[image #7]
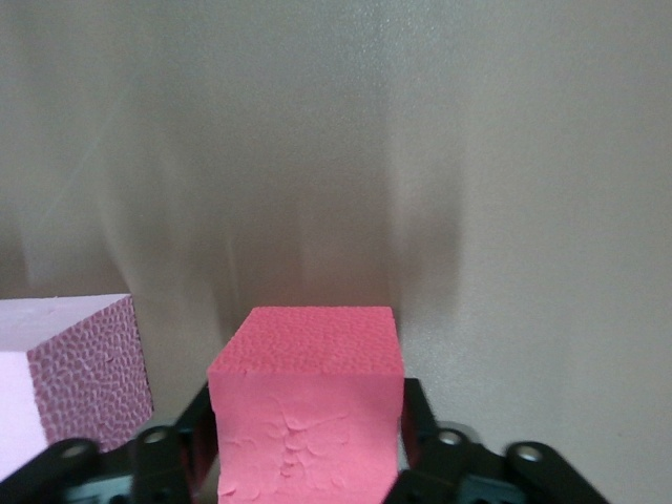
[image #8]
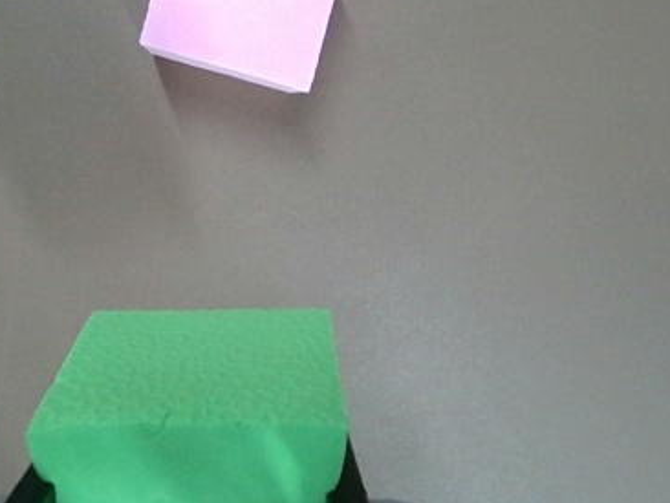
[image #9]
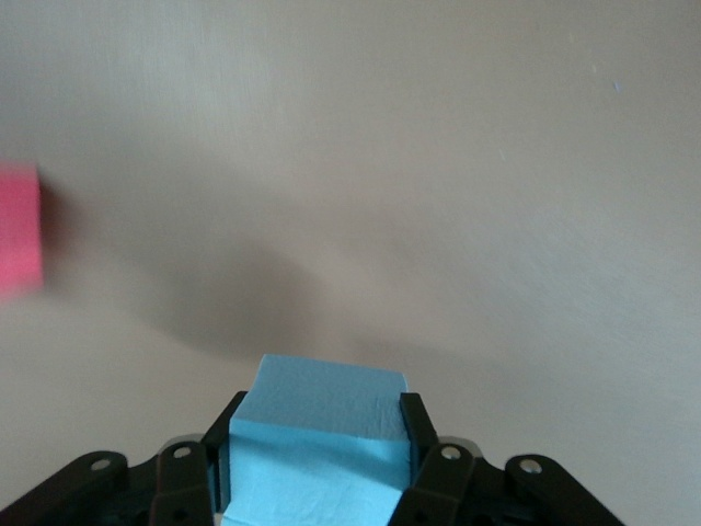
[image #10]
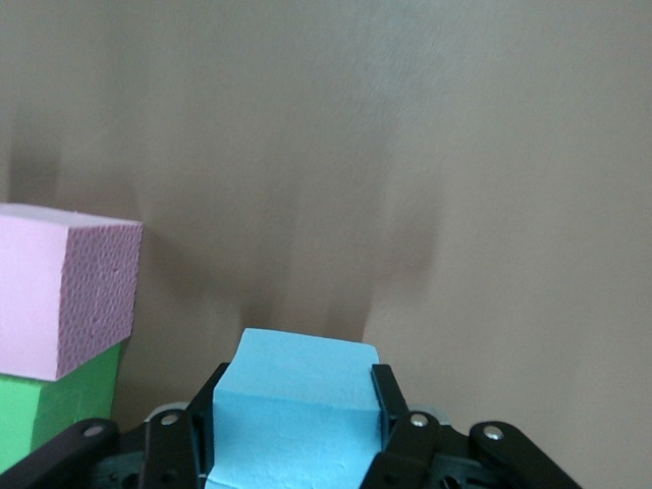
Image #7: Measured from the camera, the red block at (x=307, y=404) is 12.1 centimeters away.
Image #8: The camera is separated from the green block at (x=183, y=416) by 12.3 centimeters.
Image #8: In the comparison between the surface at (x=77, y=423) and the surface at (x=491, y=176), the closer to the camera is the surface at (x=77, y=423).
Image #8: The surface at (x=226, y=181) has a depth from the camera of 31.2 centimeters.
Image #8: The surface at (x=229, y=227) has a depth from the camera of 31.6 centimeters.
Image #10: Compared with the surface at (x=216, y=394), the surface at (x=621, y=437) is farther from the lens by 8.8 centimeters.
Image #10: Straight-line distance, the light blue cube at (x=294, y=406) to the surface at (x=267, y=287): 8.9 centimeters.
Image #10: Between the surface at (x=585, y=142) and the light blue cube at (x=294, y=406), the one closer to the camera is the light blue cube at (x=294, y=406).
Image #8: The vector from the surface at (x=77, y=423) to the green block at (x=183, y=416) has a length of 1.9 centimeters.
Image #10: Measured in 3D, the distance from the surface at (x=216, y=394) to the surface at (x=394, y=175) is 13.3 centimeters.
